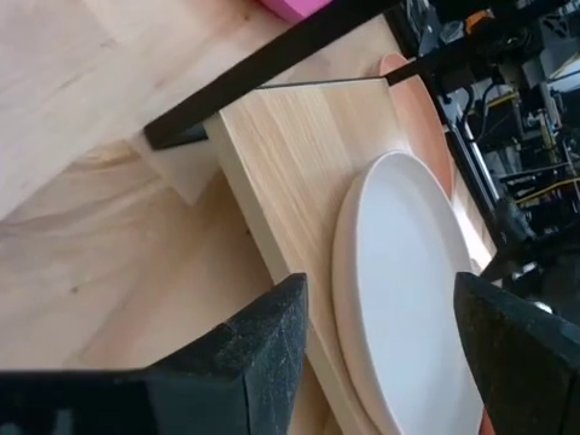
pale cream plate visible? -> Yes.
